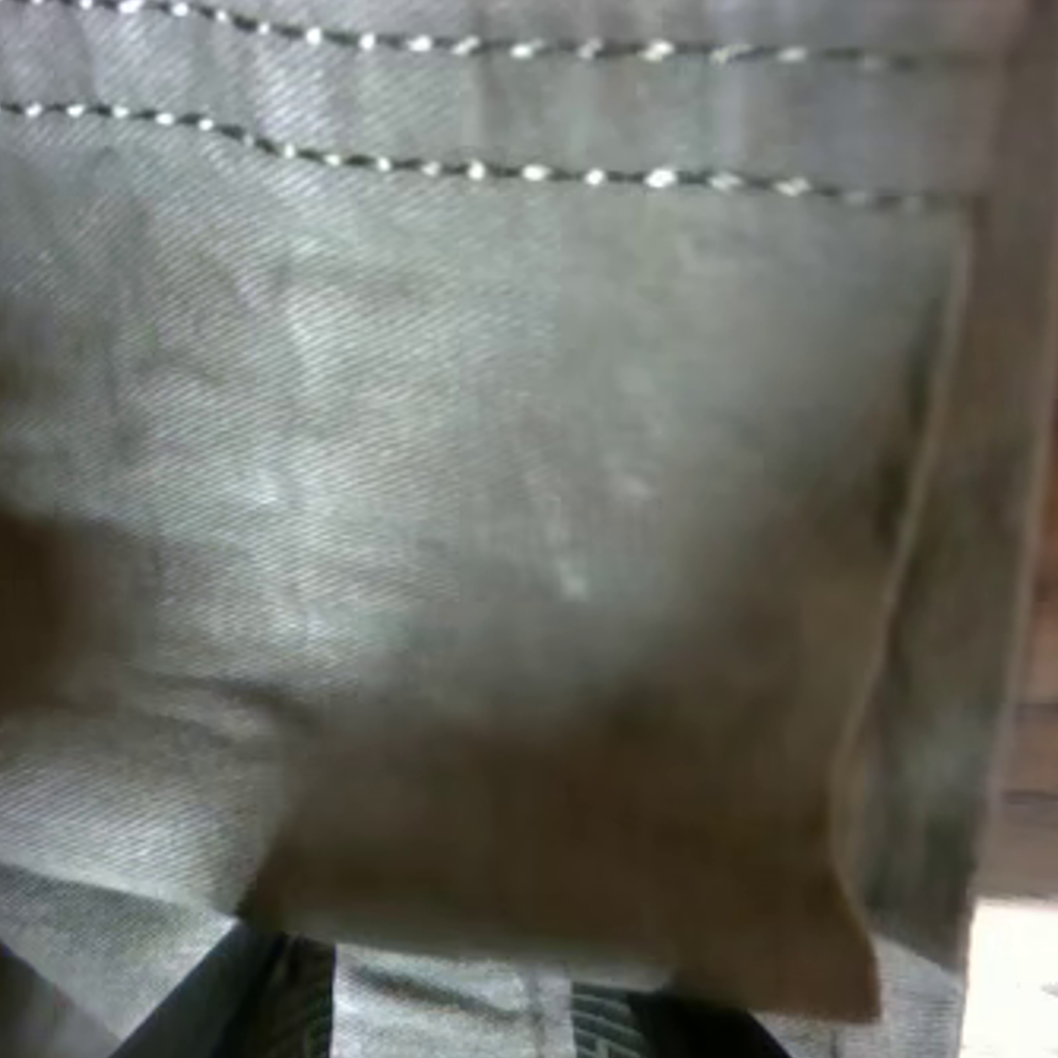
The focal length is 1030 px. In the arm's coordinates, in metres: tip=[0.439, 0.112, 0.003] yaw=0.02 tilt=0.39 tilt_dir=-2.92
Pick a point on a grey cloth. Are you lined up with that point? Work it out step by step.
Grey cloth: at (251, 464)
Where the gripper would land: (500, 837)
Offset right in the image ~ -0.027 m
Offset up in the image ~ 0.037 m
Image right, in the arm's axes = (cos(yaw), sin(yaw)) = (cos(0.02), sin(0.02)) = (1.000, 0.020)
Image up, in the arm's axes = (-sin(yaw), cos(yaw)) = (-0.020, 1.000)
Move = offset right * image right + offset up * image up = -0.027 * (1.000, 0.020) + 0.037 * (-0.020, 1.000) = (-0.028, 0.036) m
Target = tip + move = (0.439, 0.112) + (-0.028, 0.036) = (0.411, 0.148) m
Distance to move = sqrt((-0.028)**2 + 0.036**2) = 0.046 m
Lined up (within 0.02 m)? 0.046 >= 0.02, so no
